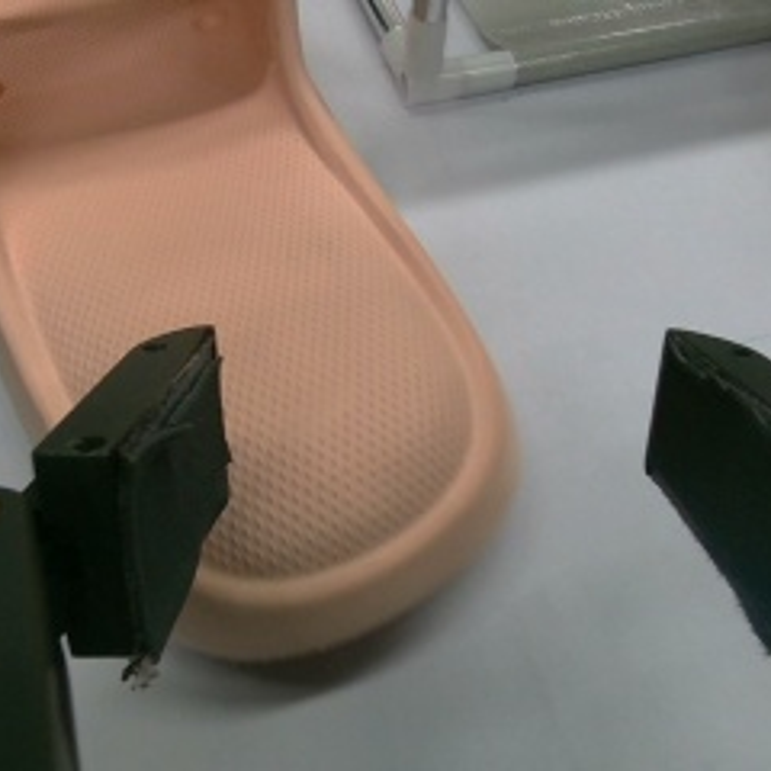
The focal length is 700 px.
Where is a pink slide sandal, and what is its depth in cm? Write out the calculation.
Position in the image: (155, 194)
Edge pixels: (11, 384), (373, 183)
Apparent span = √((373 − 11)² + (384 − 183)²) = 414 px
True span ≈ 8.5 cm
Distance = focal length × true span ÷ apparent span = 700 × 8.5 ÷ 414 = 14.4 cm
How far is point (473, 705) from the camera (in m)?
0.130
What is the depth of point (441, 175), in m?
0.200
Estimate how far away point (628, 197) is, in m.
0.198
